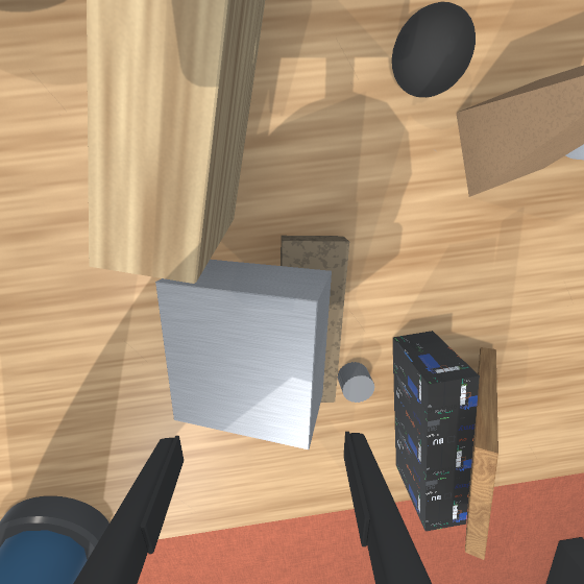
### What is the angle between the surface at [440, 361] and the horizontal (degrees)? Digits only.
90

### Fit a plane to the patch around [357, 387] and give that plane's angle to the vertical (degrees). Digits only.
90

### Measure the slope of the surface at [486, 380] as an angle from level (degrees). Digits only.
90

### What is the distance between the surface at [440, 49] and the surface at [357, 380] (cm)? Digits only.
19.3

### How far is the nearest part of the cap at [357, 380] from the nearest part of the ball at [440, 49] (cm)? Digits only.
17.3

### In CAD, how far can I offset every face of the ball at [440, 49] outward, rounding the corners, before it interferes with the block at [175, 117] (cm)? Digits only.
6.6

